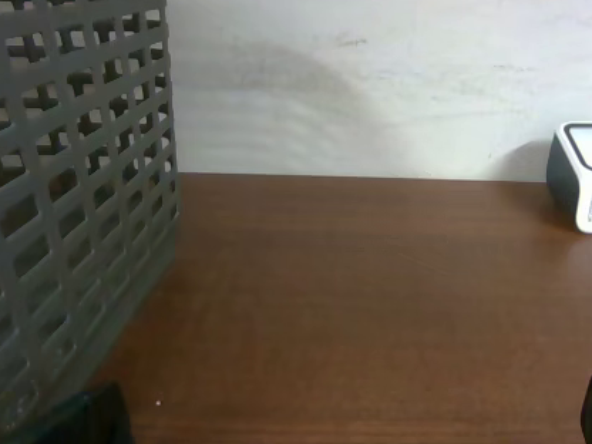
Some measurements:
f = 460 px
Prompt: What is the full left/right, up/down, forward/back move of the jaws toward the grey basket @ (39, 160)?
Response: left 161 millimeters, then up 6 millimeters, then forward 154 millimeters

